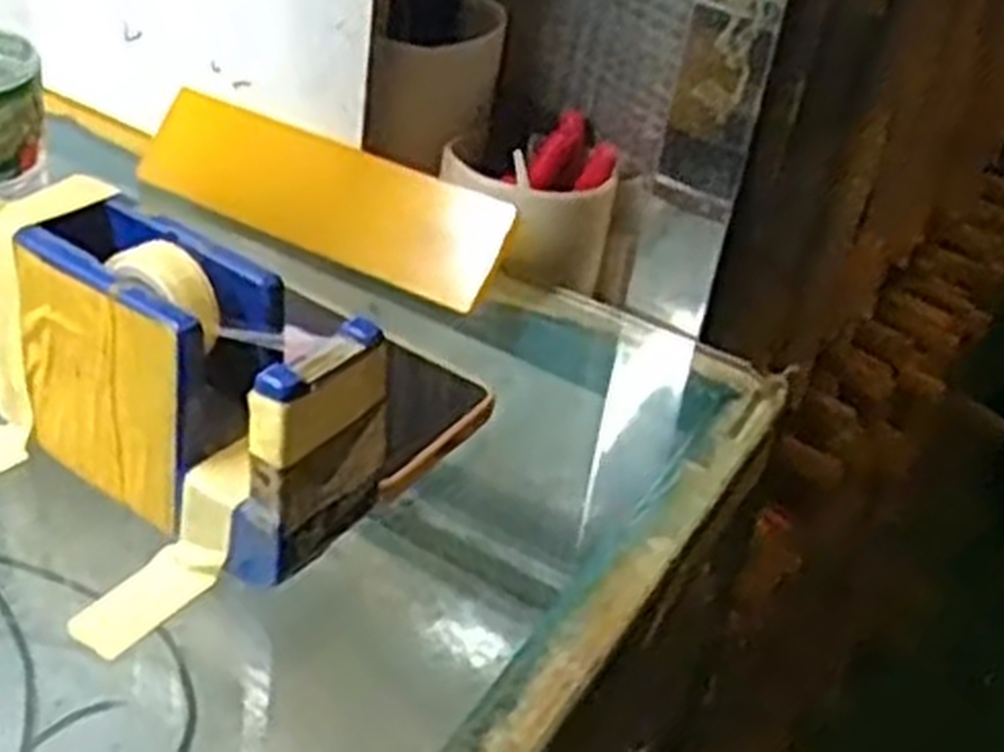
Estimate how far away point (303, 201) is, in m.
0.557
